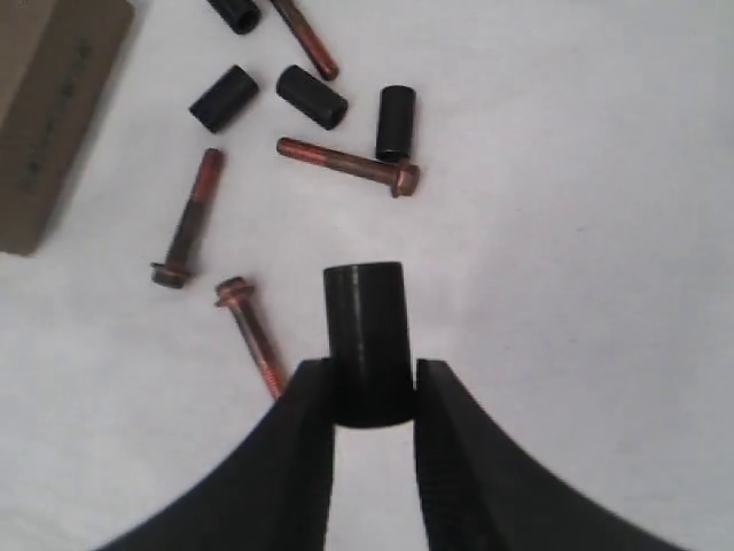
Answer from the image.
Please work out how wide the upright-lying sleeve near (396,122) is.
1.7 centimetres
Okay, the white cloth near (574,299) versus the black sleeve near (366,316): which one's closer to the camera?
the black sleeve
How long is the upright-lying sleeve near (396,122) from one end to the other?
3.7 centimetres
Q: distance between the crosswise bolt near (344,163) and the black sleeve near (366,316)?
17.6 centimetres
